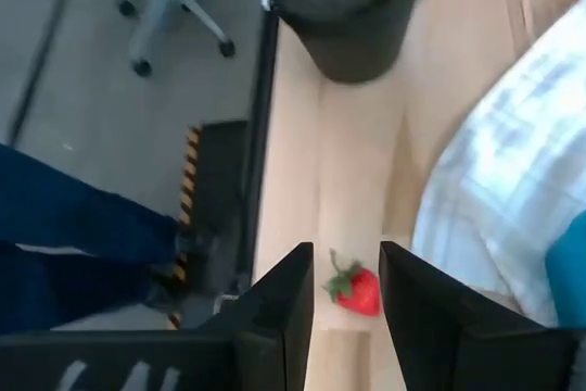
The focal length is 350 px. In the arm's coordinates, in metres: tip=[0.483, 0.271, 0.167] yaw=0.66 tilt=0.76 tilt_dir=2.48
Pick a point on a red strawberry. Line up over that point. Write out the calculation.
Red strawberry: pixel (358, 288)
Where the gripper would land: (385, 301)
Gap right in the picture ≈ -0.016 m
Gap up in the picture ≈ 0.007 m
Picture right, in the arm's axes = (cos(yaw), sin(yaw)) = (cos(0.66), sin(0.66)) = (0.790, 0.613)
Picture up, in the arm's axes = (-sin(yaw), cos(yaw)) = (-0.613, 0.790)
Move = gap right × picture right + gap up × picture up = -0.016 × (0.790, 0.613) + 0.007 × (-0.613, 0.790) = (-0.017, -0.004) m
Target = tip + move = (0.483, 0.271) + (-0.017, -0.004) = (0.466, 0.267) m
Length of the move = √((-0.017)² + (-0.004)²) = 0.017 m
Lined up before the move (within 0.02 m)? 0.017 < 0.02, so yes
